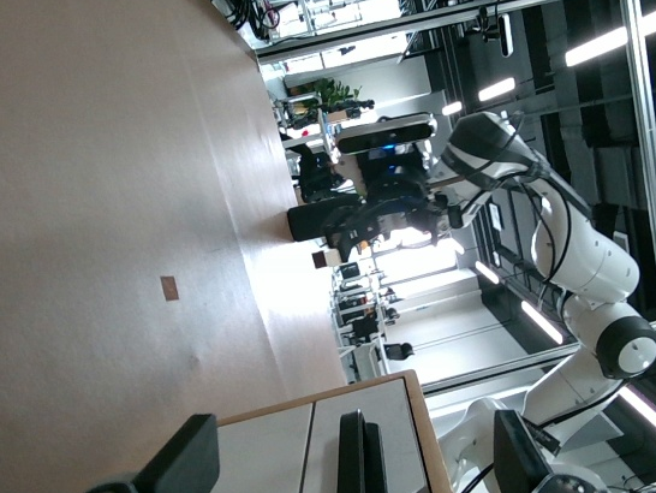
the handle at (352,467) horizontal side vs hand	left
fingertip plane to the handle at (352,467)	4.1 inches
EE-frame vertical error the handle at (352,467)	3.1 inches down
